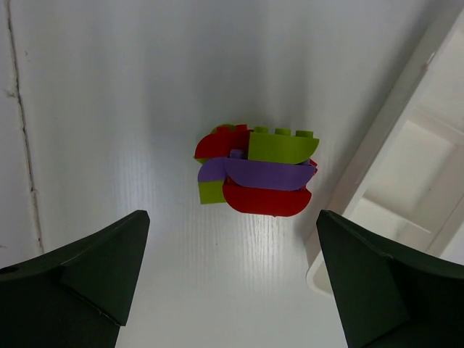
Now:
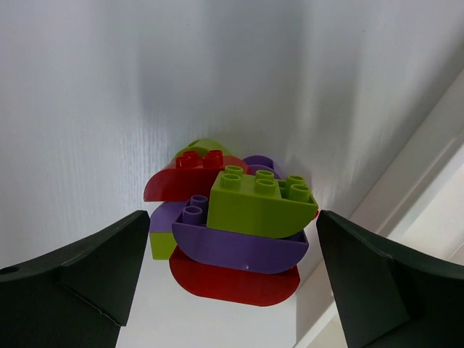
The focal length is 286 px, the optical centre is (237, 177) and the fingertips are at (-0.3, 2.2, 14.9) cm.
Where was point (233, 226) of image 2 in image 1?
[264, 157]
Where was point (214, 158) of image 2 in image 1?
[243, 125]
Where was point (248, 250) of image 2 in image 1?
[276, 174]
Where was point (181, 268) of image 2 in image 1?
[231, 193]
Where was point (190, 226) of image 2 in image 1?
[237, 160]
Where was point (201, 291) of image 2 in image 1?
[245, 208]
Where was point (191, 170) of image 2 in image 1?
[228, 133]
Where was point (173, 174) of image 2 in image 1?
[216, 136]
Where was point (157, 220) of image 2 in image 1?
[204, 172]
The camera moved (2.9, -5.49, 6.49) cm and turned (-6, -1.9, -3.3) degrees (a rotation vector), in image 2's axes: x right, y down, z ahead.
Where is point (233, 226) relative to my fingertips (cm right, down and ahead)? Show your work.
Same point in image 1: (264, 157)
Lens distortion: small
Without the rotation = (264, 157) rotated by (6, 1.9, 3.3) degrees = (276, 128)
Disparity in y = 128 - 226 = -98 px
Pixels from centre = 128 - 177 = -49 px
Depth = (focal length * move down - pixels from centre * move ahead) / disparity = (286 * (-5.49) - (-49) * 6.49) / (-98) = (-1570.14 - (-318.01)) / (-98) = -1252.13 / (-98) = 12.8 cm
Right of the camera = (x - centre x) * depth / focal length = (233 - 237) * 12.8 / 286 = -0.2 cm
Down from the camera = (y - centre y) * depth / focal length = (226 - 177) * 12.8 / 286 = 2.2 cm
Offset = (right, down, depth) - fingertips = (-0.2, 2.2, 12.8) - (-0.3, 2.2, 14.9) = (0.1, 0.0, -2.1) cm
Would closing now pinch that exact spot? maybe
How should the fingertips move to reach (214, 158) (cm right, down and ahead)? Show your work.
Same point in image 1: (243, 125)
Lens distortion: small
Without the rotation = (243, 125) rotated by (6, 1.9, 3.3) degrees = (257, 94)
Disparity in y = 94 - 158 = -64 px
Pixels from centre = 94 - 177 = -83 px
Depth = (focal length * move down - pixels from centre * move ahead) / disparity = (286 * (-5.49) - (-83) * 6.49) / (-64) = (-1570.14 - (-538.67)) / (-64) = -1031.47 / (-64) = 16.1 cm
Right of the camera = (x - centre x) * depth / focal length = (214 - 237) * 16.1 / 286 = -1.3 cm
Down from the camera = (y - centre y) * depth / focal length = (158 - 177) * 16.1 / 286 = -1.1 cm
Offset = (right, down, depth) - fingertips = (-1.3, -1.1, 16.1) - (-0.3, 2.2, 14.9) = (-1.0, -3.3, 1.2) cm
Would closing now pinch that exact spot? no
